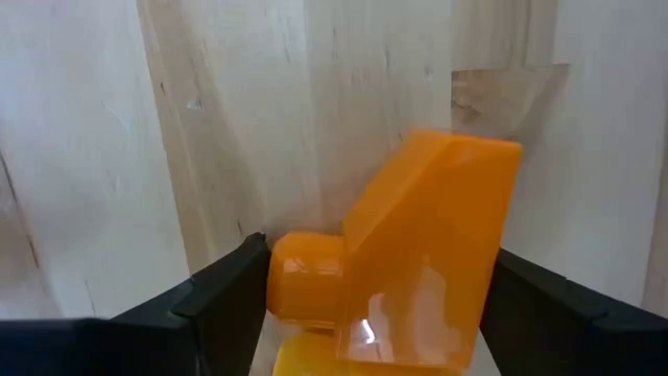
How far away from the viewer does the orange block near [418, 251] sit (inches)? around 3.4 in
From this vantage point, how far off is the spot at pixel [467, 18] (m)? around 0.100 m
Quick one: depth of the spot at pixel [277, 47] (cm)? around 9.7 cm
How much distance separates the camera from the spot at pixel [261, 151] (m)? around 0.104 m
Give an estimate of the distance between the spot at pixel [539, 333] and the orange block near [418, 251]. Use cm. around 3.0 cm
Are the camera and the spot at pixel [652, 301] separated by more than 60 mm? yes
